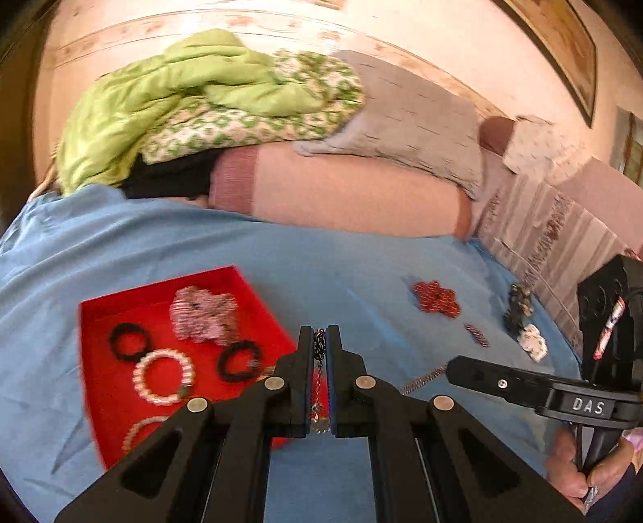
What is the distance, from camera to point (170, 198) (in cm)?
49.9

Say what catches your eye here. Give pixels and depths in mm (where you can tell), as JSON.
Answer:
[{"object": "blue bedsheet", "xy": [342, 281], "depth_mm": 434}, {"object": "thin chain", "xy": [423, 379]}, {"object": "green quilt", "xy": [179, 97], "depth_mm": 447}, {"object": "red dotted bow", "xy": [435, 297], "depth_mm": 417}, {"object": "patterned scrunchie", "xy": [203, 314], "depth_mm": 259}, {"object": "red tray", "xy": [97, 322]}]

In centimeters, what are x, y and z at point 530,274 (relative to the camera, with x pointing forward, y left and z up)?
(56.7, -63.9, -3.5)

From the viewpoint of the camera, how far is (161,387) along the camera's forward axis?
195 mm

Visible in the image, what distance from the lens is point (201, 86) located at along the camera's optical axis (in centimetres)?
44.8

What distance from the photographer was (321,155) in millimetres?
568

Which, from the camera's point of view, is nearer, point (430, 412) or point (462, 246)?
point (430, 412)

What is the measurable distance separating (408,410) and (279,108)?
581mm

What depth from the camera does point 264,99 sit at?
1.538ft

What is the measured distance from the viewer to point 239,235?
0.479m

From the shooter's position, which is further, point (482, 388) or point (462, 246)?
point (462, 246)

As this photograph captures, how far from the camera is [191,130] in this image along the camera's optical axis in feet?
1.489

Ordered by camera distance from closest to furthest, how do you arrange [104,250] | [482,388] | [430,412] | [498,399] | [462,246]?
[430,412] → [482,388] → [498,399] → [104,250] → [462,246]

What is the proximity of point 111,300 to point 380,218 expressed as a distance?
62.0 cm

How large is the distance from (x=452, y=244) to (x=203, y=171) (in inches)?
28.91

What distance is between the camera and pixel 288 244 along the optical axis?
19.50 inches

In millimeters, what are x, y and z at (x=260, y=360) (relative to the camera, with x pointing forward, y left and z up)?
(261, 69, -111)

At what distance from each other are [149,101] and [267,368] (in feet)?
2.030
